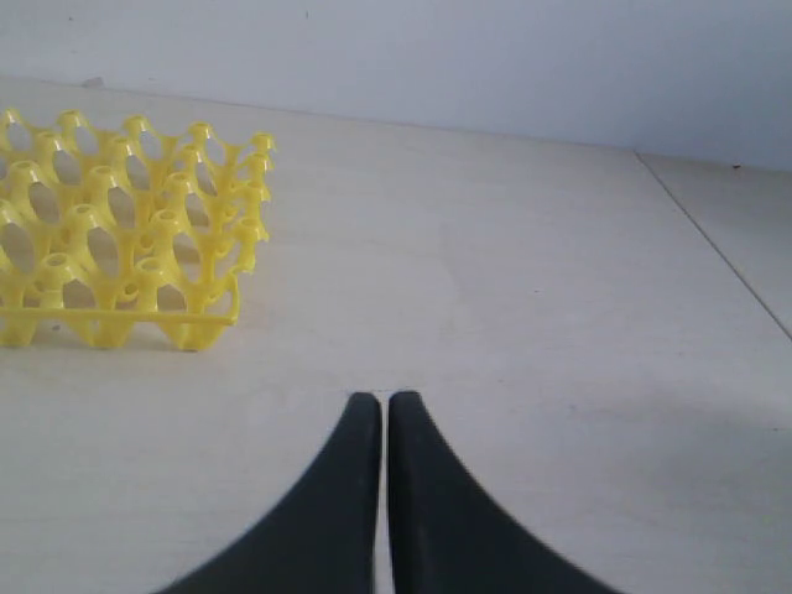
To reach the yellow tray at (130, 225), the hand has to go left.
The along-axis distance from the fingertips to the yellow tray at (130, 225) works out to 0.32 meters.
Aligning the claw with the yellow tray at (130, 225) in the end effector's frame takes 0.18 meters left and 0.05 meters down.
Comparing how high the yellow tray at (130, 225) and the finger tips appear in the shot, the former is higher.
